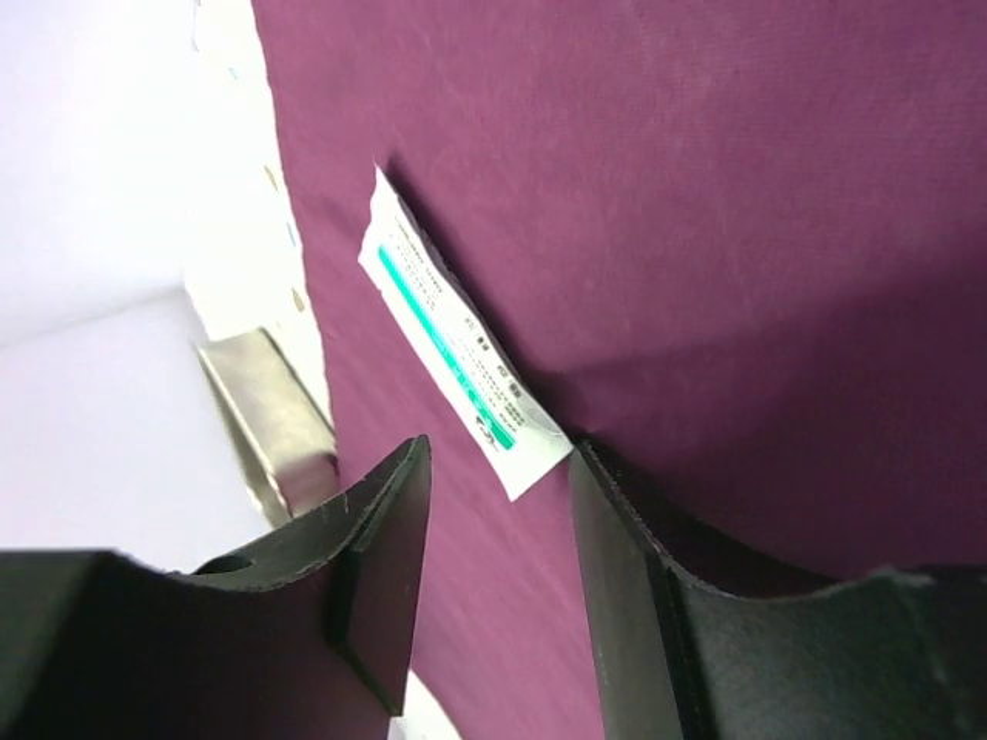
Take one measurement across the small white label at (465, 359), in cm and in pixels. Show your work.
Physical size ≈ 8.5 cm
Endpoints: (372, 219), (543, 475)
Size in pixels = √((543 - 372)² + (475 - 219)²) = 308 px
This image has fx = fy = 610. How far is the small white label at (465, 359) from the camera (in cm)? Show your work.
Distance from the camera = focal length · physical size / size in pixels = 610 · 8.5 / 308 = 16.8 cm
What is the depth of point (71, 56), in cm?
25.2
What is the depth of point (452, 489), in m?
0.229
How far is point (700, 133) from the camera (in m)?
0.083
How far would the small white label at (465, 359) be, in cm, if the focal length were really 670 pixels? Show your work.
Distance from the camera = focal length · physical size / size in pixels = 670 · 8.5 / 308 = 18.5 cm
